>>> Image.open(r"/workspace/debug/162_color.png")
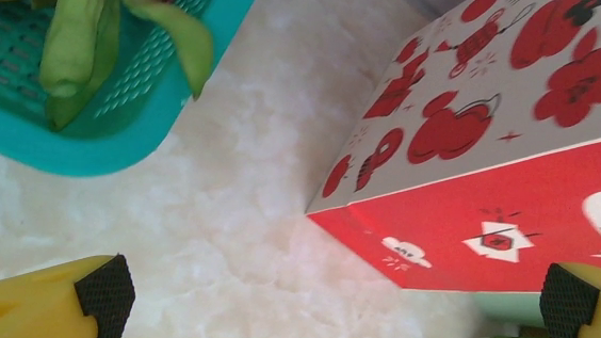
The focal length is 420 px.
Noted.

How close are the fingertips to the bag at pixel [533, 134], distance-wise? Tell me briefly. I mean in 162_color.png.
Estimated at 11.6 centimetres.

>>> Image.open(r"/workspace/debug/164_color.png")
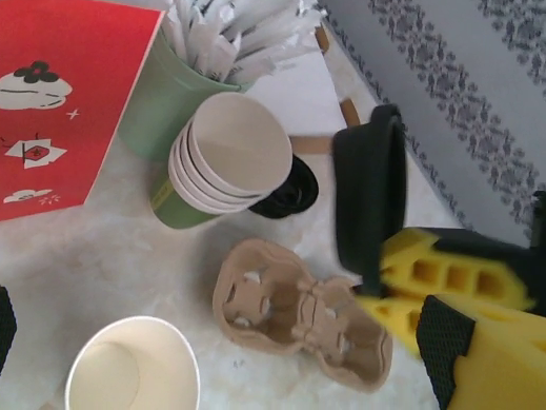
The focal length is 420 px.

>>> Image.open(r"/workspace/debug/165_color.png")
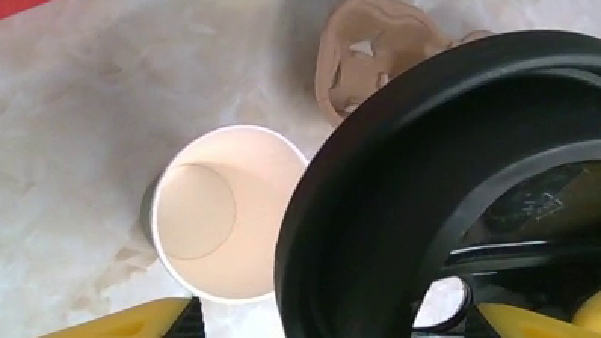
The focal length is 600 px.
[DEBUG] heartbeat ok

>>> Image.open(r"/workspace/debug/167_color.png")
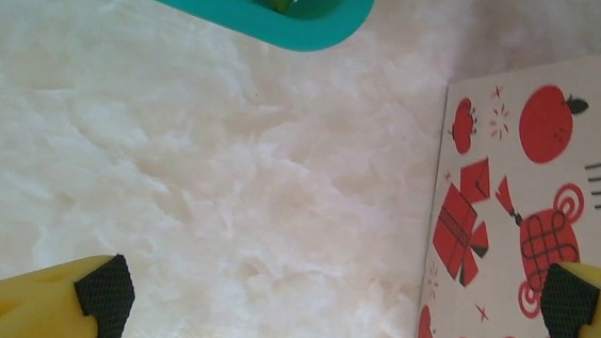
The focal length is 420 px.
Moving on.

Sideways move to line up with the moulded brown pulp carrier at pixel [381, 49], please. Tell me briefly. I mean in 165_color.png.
Roughly 3.6 centimetres to the right.

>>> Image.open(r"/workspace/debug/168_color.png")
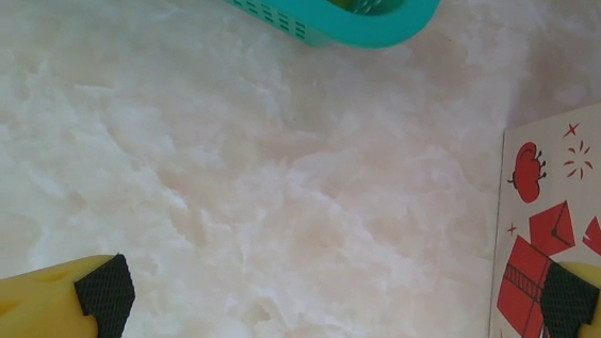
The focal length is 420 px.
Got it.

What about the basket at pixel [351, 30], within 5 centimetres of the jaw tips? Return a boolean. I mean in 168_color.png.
false

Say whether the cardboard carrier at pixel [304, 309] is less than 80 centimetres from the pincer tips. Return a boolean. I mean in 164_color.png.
true

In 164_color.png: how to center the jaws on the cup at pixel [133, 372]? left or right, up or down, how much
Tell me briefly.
About 7.3 centimetres to the left and 25.7 centimetres down.

